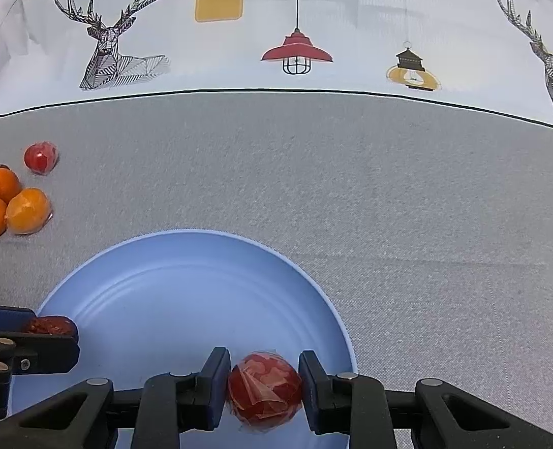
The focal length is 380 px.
From where the picture was taken, point (551,63) is about 0.404 metres away.
The camera is separated from point (283,338) by 0.216 metres.
The distance between the lens and point (129,223) is 0.283 metres.
Seen from the camera, point (363,104) lies at a depth of 0.376 metres.
Of the two, point (268,302) and point (202,111), the one nearest the camera is point (268,302).
From the lens, point (547,170) is about 0.323 metres away.
The real-world distance between point (202,111) and point (547,170) is approximately 0.365 metres.
The distance of point (363,104) from point (268,302) is about 0.247 metres.
